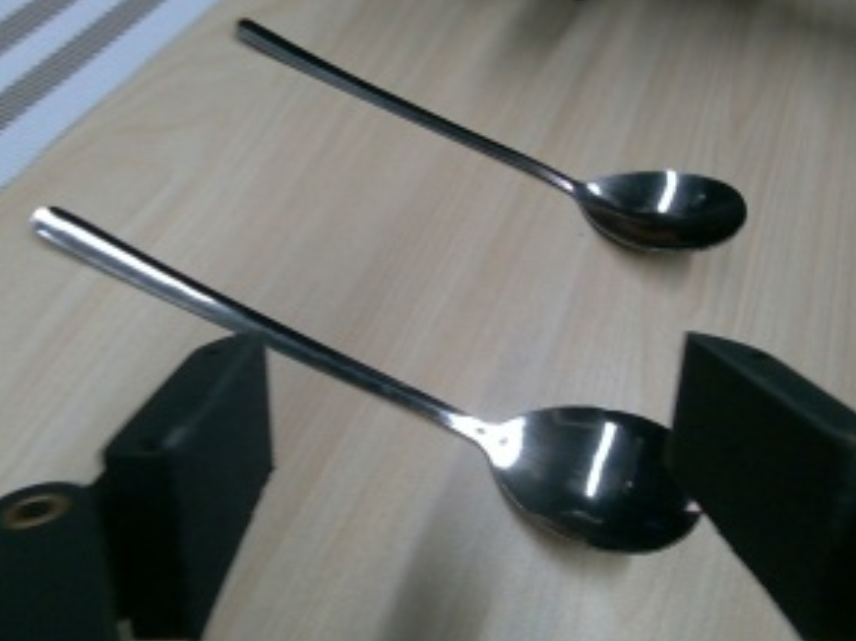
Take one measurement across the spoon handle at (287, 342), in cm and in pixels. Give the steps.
Real size ≈ 13.3 cm
Endpoints: (33, 215), (471, 435)
Apparent size = sqrt((471 - 33)^2 + (435 - 215)^2) = 490 px
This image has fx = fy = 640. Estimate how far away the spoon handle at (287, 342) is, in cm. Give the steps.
Depth = focal length * real size / apparent size = 640 * 13.3 / 490 = 17.4 cm
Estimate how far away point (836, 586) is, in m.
0.069
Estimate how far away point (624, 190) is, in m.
0.209
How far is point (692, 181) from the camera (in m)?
0.203
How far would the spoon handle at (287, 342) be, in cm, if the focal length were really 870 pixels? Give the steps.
Depth = focal length * real size / apparent size = 870 * 13.3 / 490 = 23.6 cm
